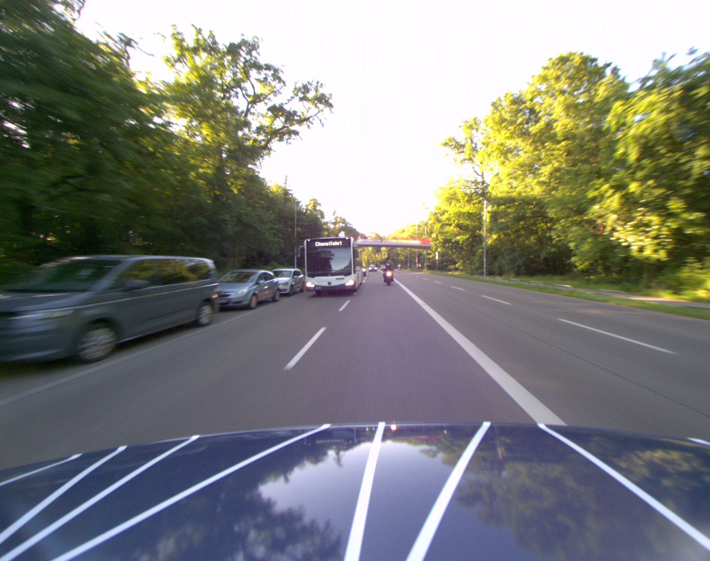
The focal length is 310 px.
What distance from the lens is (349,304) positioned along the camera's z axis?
519 inches

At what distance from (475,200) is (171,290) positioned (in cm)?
4627

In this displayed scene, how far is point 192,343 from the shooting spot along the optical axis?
755 centimetres

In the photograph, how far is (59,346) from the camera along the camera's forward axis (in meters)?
5.22

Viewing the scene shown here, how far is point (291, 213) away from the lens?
34.9 m

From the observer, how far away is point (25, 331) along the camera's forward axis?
504 cm

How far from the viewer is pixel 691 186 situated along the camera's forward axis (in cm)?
1331

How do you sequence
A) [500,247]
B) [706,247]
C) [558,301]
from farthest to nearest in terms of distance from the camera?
[500,247] → [706,247] → [558,301]

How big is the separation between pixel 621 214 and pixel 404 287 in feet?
40.0

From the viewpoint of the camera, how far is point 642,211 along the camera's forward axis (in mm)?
12870

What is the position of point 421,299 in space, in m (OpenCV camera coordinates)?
(3.04, 0.85, 13.59)

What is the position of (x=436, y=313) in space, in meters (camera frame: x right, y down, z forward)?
(2.67, 1.05, 9.87)

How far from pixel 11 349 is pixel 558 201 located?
22.7 meters

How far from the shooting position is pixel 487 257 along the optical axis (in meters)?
34.4

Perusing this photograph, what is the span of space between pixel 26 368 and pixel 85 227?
1265 centimetres

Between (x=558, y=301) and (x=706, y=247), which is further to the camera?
(x=706, y=247)

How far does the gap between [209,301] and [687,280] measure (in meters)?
18.1

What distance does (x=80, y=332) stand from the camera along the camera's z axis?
547 cm

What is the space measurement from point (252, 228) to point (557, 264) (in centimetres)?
3495

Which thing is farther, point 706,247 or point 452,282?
point 452,282

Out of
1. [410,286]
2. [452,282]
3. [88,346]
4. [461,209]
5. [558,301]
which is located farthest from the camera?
[461,209]

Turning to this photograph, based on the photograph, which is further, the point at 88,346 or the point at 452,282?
the point at 452,282

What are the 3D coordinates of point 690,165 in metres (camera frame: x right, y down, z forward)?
(14.84, -5.08, 12.17)
